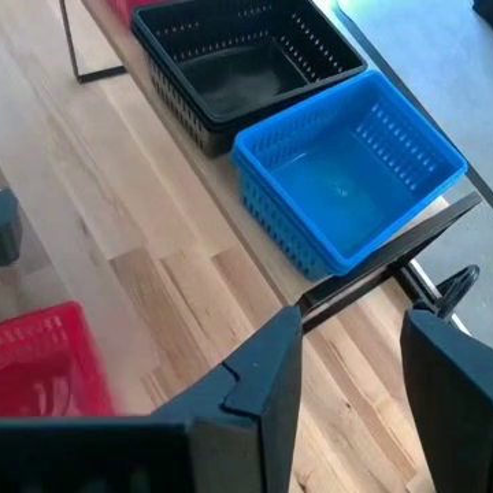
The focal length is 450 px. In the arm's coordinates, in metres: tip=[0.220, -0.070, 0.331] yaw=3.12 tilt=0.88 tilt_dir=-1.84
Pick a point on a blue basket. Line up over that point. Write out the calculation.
Blue basket: at (344, 185)
Going straight down, the gripper lands at: (210, 437)
Offset right in the image: about 0.073 m
Offset up in the image: about 0.184 m
Image right, in the arm's axes = (cos(yaw), sin(yaw)) = (cos(3.12), sin(3.12)) = (-1.000, 0.022)
Image up, in the arm's axes = (-sin(yaw), cos(yaw)) = (-0.022, -1.000)
Move = offset right * image right + offset up * image up = 0.073 * (-1.000, 0.022) + 0.184 * (-0.022, -1.000) = (-0.077, -0.182) m
Goal = tip + move = (0.220, -0.070) + (-0.077, -0.182) = (0.143, -0.252) m
Length of the move = sqrt((-0.077)^2 + (-0.182)^2) = 0.198 m
Lined up to begin with (within 0.02 m)? 0.198 >= 0.02, so no
